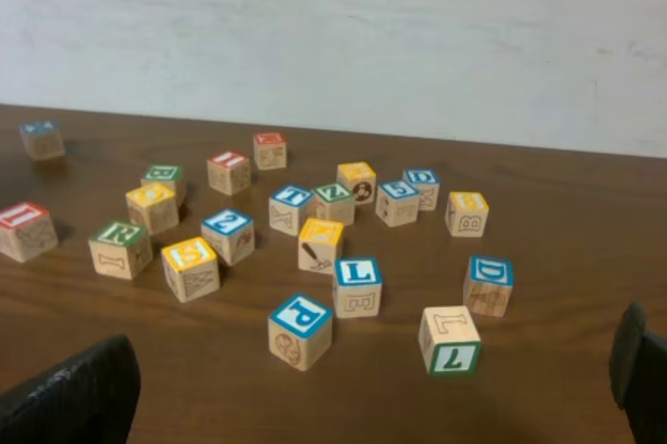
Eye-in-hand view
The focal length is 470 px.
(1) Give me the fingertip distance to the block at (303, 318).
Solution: 198 millimeters
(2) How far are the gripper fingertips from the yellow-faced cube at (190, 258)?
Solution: 267 millimeters
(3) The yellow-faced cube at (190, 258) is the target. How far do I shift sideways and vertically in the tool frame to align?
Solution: left by 128 millimeters; down by 99 millimeters
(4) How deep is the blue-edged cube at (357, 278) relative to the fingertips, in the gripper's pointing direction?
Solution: 201 millimeters
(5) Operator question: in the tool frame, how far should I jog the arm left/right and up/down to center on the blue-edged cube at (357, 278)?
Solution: left by 11 millimeters; down by 108 millimeters
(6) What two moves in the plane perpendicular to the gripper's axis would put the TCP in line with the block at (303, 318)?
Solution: left by 42 millimeters; down by 109 millimeters
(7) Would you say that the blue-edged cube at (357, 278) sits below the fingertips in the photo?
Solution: no
